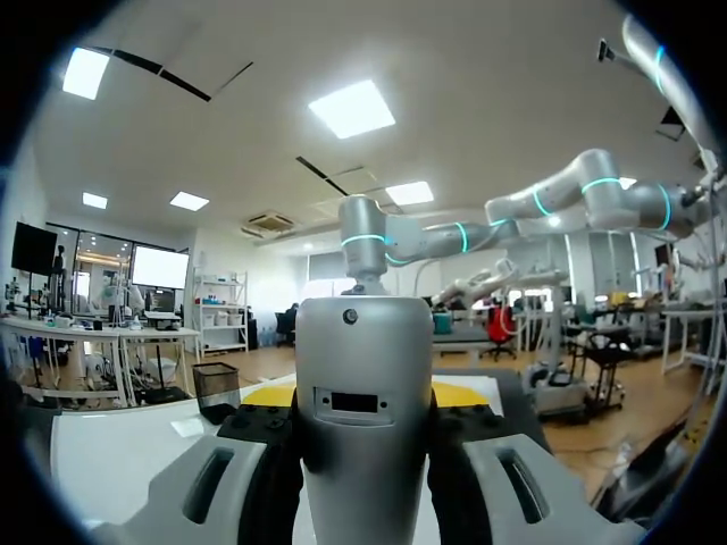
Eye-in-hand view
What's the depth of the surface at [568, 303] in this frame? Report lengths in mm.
3952 millimetres
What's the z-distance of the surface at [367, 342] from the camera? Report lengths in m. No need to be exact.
0.08 metres
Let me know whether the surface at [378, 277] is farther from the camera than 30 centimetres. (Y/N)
Y
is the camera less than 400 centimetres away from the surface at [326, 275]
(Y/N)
N
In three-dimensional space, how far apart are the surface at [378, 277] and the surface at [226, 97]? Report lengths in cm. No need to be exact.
214 centimetres
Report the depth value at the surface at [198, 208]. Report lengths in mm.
3183 millimetres
